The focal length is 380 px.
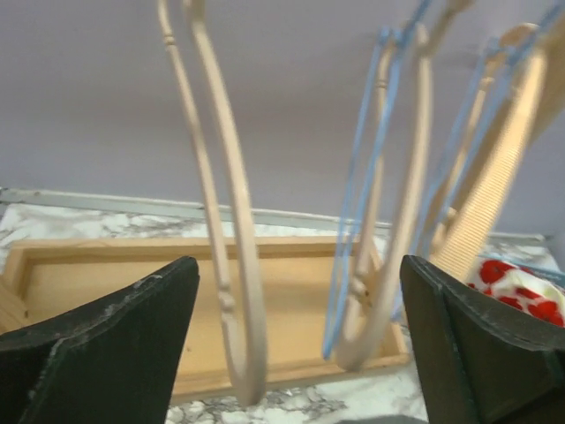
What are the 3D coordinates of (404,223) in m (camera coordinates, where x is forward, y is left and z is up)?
(0.192, -0.063, -0.006)

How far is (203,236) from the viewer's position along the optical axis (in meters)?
0.708

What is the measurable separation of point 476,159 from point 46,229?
0.667 metres

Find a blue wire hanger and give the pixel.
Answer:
(356, 223)

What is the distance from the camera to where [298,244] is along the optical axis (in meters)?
0.679

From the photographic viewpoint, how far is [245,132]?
2.009 feet

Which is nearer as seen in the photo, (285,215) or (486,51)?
(486,51)

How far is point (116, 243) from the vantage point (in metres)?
0.616

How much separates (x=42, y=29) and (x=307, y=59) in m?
0.322

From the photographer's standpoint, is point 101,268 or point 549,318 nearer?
point 549,318

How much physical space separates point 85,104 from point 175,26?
191 mm

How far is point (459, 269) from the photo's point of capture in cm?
22.2

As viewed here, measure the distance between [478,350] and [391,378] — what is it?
0.596 m

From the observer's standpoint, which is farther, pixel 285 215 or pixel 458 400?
pixel 285 215

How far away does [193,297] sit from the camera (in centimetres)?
14.0

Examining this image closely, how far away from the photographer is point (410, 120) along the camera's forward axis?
1.936ft

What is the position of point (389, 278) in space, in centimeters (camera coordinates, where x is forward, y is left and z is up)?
(18.2, -5.2, -3.3)

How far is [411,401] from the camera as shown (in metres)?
0.584
